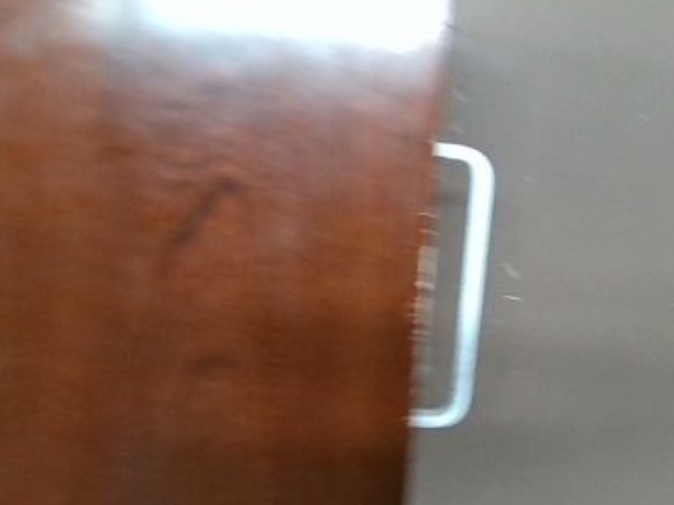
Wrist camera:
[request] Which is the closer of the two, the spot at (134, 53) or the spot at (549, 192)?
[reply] the spot at (134, 53)
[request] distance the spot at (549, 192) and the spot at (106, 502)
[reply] 15.2 inches
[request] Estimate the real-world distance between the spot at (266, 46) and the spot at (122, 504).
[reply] 9.9 inches
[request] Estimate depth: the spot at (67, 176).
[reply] 13.1 inches
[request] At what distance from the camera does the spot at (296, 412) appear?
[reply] 13.8 inches
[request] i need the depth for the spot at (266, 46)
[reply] 12.7 inches
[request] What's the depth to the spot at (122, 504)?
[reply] 14.2 inches
